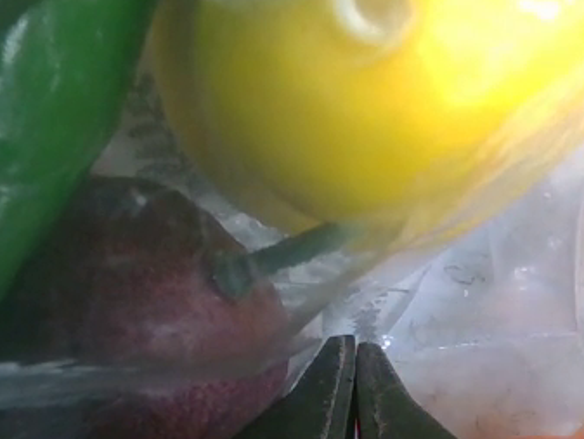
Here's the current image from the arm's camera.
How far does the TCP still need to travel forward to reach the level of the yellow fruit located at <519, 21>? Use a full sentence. The gripper's remaining advance to be level with the yellow fruit located at <519, 21> is 0.3 in.
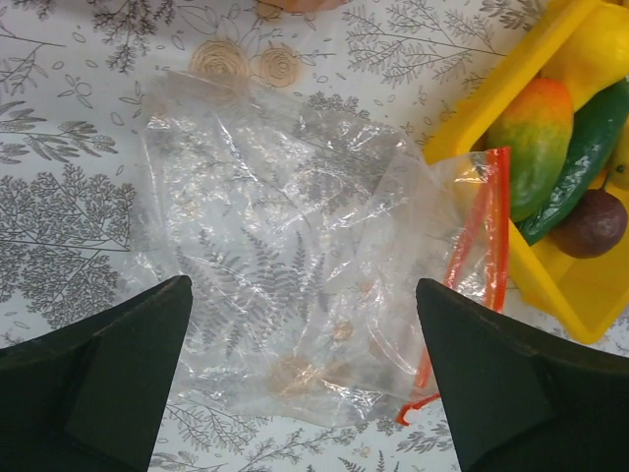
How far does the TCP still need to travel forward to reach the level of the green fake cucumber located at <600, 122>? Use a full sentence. The gripper's remaining advance to be level with the green fake cucumber located at <600, 122> is 8.0 in.
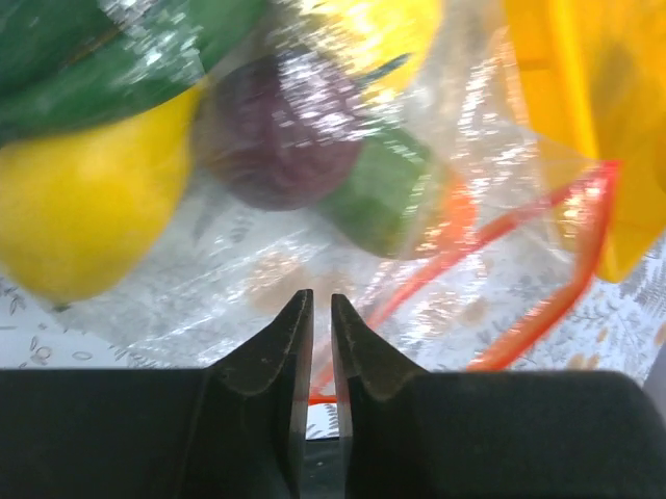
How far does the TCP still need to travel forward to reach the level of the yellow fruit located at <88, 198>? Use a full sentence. The gripper's remaining advance to be level with the yellow fruit located at <88, 198> is 0.6 in.
